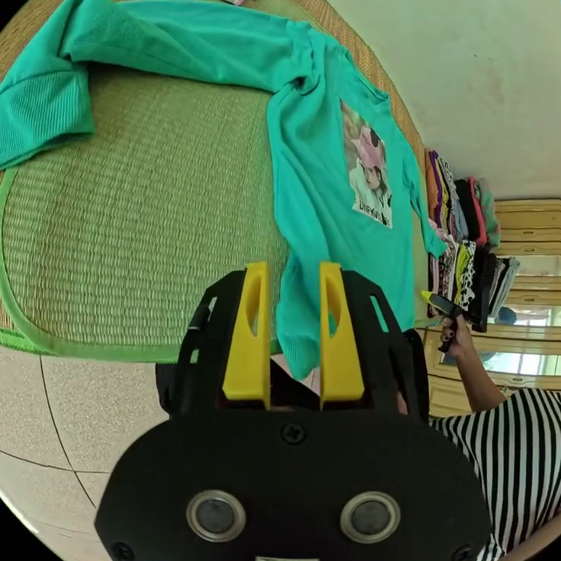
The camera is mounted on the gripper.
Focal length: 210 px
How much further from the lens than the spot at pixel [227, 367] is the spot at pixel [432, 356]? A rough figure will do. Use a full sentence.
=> Depth-wise, the spot at pixel [432, 356] exceeds the spot at pixel [227, 367] by 153 cm.
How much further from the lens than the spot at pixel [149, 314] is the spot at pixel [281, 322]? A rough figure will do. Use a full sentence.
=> Depth-wise, the spot at pixel [281, 322] exceeds the spot at pixel [149, 314] by 8 cm.
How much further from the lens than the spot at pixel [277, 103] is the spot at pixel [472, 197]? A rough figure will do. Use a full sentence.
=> Depth-wise, the spot at pixel [472, 197] exceeds the spot at pixel [277, 103] by 81 cm.
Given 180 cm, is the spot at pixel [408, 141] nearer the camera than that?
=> Yes.
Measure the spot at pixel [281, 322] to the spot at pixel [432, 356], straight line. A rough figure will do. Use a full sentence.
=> The distance from the spot at pixel [281, 322] to the spot at pixel [432, 356] is 205 cm.
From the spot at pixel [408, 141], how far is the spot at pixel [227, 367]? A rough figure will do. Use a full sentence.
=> Going straight from the spot at pixel [408, 141] to the spot at pixel [227, 367] covers 112 cm.
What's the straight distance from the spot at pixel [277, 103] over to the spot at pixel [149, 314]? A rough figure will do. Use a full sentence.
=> Measured point to point, the spot at pixel [277, 103] and the spot at pixel [149, 314] are 30 cm apart.
